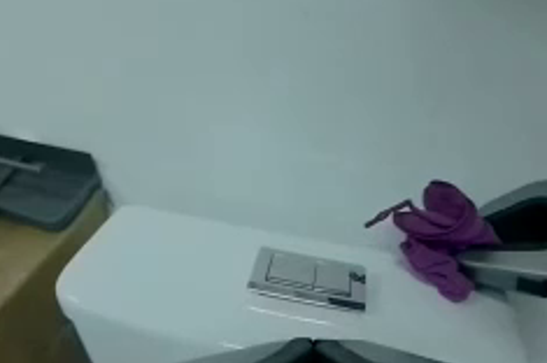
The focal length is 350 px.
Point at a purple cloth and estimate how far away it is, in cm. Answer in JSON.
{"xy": [450, 226], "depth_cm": 26.0}
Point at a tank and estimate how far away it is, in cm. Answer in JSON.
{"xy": [159, 292], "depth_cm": 24.3}
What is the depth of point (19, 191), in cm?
40.0
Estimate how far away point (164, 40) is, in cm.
34.8
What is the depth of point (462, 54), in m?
0.322
